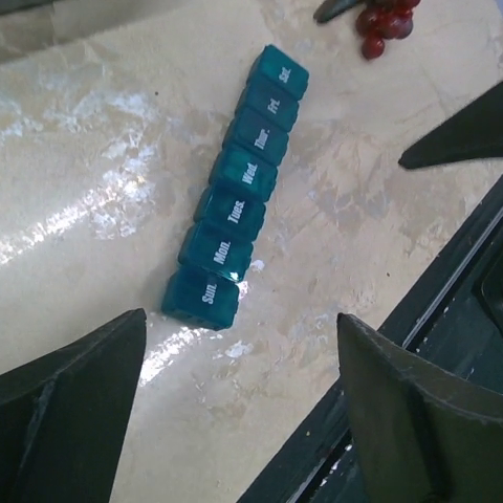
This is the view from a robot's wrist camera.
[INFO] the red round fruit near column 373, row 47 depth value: 14 inches
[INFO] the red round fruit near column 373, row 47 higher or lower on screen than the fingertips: higher
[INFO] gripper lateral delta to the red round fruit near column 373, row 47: 4 inches right
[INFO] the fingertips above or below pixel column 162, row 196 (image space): below
